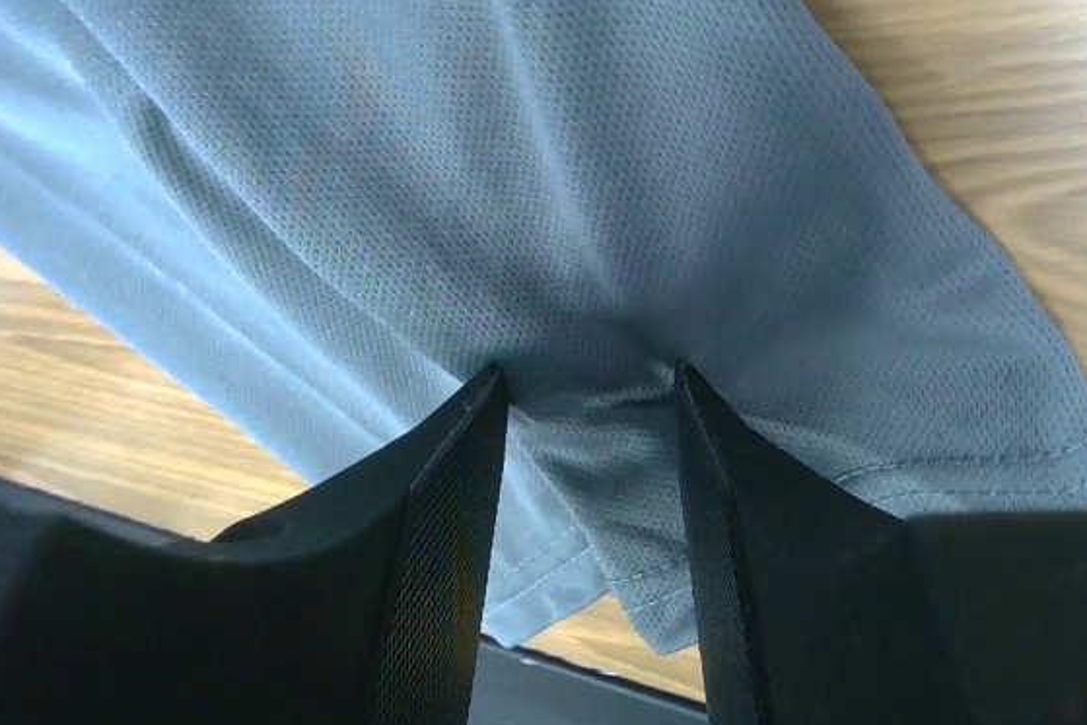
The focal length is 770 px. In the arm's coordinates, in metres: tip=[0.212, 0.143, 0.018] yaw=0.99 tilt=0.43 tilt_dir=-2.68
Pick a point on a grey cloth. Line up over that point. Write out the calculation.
Grey cloth: at (382, 103)
Going straight down, the gripper lands at: (591, 375)
Error right in the image ≈ -0.036 m
Error up in the image ≈ 0.052 m
Image right, in the arm's axes = (cos(yaw), sin(yaw)) = (cos(0.99), sin(0.99)) = (0.549, 0.836)
Image up, in the arm's axes = (-sin(yaw), cos(yaw)) = (-0.836, 0.549)
Move = error right × image right + error up × image up = -0.036 × (0.549, 0.836) + 0.052 × (-0.836, 0.549) = (-0.063, -0.002) m
Goal = tip + move = (0.212, 0.143) + (-0.063, -0.002) = (0.149, 0.141) m
Distance to move = √((-0.063)² + (-0.002)²) = 0.063 m
Lined up already (within 0.02 m)? 0.063 ≥ 0.02, so no
